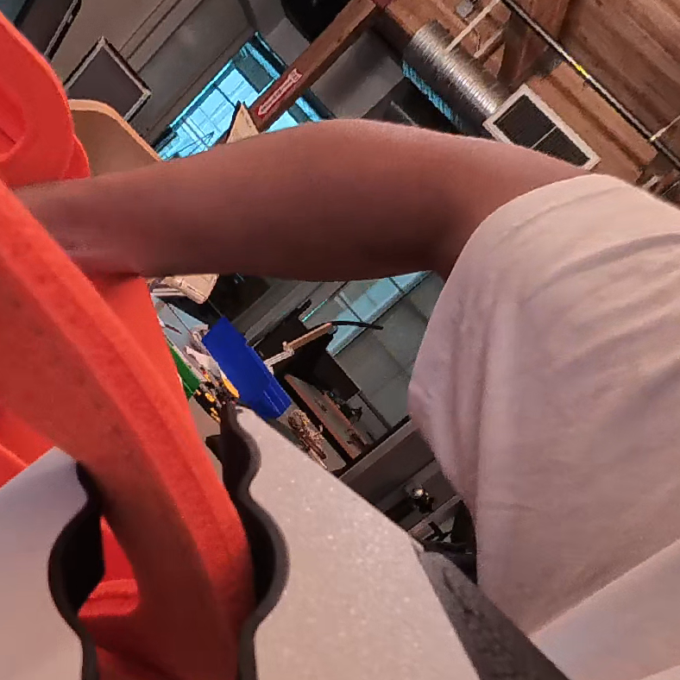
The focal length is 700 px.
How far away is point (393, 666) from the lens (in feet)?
0.248

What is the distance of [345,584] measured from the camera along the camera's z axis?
8.8 centimetres

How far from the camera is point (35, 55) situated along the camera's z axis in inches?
15.65

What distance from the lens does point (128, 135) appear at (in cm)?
71.7

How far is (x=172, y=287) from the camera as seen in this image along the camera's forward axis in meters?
1.810
